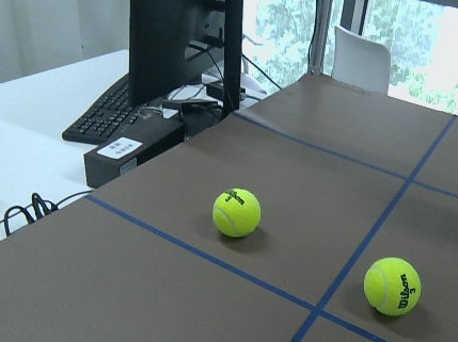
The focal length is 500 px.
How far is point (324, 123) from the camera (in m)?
1.274
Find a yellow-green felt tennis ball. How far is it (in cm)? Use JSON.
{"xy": [235, 207], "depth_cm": 73.8}
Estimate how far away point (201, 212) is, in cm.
82.5
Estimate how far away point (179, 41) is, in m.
0.994
